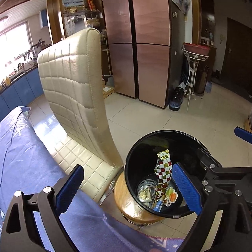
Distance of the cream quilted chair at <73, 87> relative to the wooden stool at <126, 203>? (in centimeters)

43.9 centimeters

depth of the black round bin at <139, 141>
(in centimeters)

28.3 centimeters

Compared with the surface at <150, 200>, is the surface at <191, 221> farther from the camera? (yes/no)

Yes

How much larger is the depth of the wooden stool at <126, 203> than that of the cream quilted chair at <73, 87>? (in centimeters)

11.7 centimeters

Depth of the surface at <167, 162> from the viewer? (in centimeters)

31.4 centimeters

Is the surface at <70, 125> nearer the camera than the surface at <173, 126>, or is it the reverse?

The surface at <70, 125>

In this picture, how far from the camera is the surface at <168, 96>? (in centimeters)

135.7 centimeters

